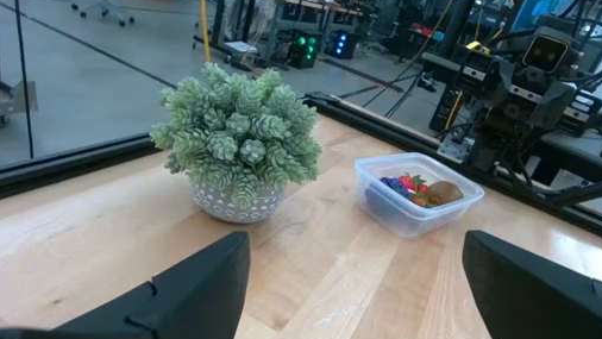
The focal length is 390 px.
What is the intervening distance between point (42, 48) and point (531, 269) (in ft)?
12.602

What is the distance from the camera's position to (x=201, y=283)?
0.246 ft

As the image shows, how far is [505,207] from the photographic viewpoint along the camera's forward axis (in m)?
0.621

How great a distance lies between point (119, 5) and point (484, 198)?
17.338ft

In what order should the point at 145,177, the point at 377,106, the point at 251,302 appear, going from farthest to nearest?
the point at 377,106
the point at 145,177
the point at 251,302

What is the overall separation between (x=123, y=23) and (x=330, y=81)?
2303 millimetres

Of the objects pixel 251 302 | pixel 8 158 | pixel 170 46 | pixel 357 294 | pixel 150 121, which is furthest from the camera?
pixel 170 46

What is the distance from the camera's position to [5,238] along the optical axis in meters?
0.300

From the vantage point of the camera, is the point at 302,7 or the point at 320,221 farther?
the point at 302,7

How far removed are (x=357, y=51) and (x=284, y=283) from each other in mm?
4692

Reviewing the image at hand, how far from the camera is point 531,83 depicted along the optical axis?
504 mm

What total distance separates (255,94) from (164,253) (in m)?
0.153

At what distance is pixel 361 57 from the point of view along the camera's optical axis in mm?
4688

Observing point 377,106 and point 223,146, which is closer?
point 223,146

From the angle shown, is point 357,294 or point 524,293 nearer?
point 524,293

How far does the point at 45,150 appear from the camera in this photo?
1920 mm

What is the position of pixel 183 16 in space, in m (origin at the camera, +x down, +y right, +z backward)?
(-2.064, -1.566, -5.357)

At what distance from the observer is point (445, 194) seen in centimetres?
49.7

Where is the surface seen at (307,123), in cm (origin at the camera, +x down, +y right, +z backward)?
(-4.2, 0.7, -35.1)

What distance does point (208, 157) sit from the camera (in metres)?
0.324

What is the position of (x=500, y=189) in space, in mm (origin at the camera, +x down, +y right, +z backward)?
(37, 366, -681)

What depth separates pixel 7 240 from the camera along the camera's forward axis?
0.298 metres

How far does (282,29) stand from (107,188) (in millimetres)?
4102
